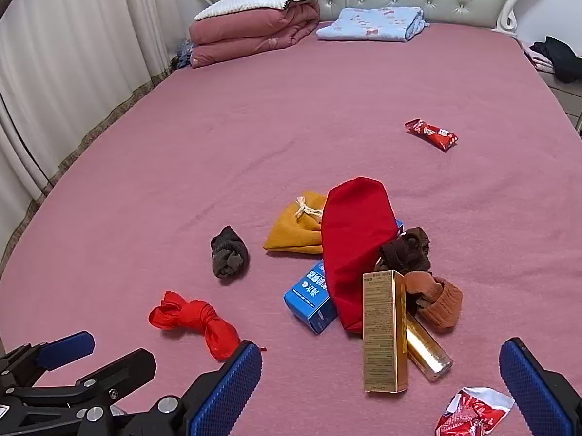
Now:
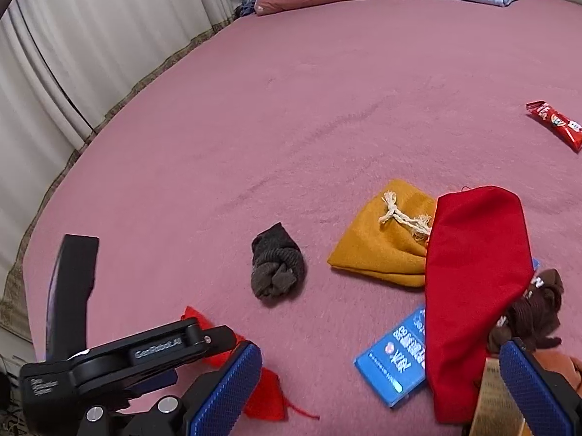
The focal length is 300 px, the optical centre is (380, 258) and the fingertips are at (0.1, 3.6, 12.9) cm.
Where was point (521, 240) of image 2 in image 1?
[385, 208]
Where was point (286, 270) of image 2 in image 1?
[236, 254]
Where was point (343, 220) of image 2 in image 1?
[272, 223]
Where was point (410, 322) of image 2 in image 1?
[316, 268]
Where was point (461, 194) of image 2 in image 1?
[341, 185]
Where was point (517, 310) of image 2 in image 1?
[384, 248]
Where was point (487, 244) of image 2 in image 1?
[360, 213]
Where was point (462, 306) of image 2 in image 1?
[347, 253]
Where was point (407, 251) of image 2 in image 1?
[314, 230]
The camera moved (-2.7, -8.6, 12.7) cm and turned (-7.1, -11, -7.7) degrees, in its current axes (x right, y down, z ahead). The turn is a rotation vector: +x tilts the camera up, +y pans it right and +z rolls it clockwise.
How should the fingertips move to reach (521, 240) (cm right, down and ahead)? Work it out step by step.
Same point in image 1: (385, 208)
Lens distortion: too large to triangulate
Depth ≈ 22.1 cm
Right of the camera ≈ 11.3 cm
Down from the camera ≈ -1.5 cm
Offset = (right, down, depth) - fingertips = (11.3, -1.5, 22.1) - (0.1, 3.6, 12.9) = (11.2, -5.1, 9.2) cm
Between the fingers? no
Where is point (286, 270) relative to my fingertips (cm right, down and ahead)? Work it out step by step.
Same point in image 1: (236, 254)
Lens distortion: large, but it mostly cancels out here
Without the rotation = (236, 254) rotated by (7.1, 11, 7.7) degrees = (304, 204)
Shift in y = 204 - 270 = -66 px
Pixels from centre = 204 - 258 = -54 px
Depth = (focal length · move down - pixels from centre · move ahead) / shift = (300 · (-8.6) - (-54) · 12.7) / (-66) = (-2580 - (-685.8)) / (-66) = -1894.2 / (-66) = 28.7 cm
Right of the camera ≈ -9.3 cm
Down from the camera ≈ 1.1 cm
Offset = (right, down, depth) - fingertips = (-9.3, 1.1, 28.7) - (0.1, 3.6, 12.9) = (-9.4, -2.5, 15.8) cm
Between the fingers? no
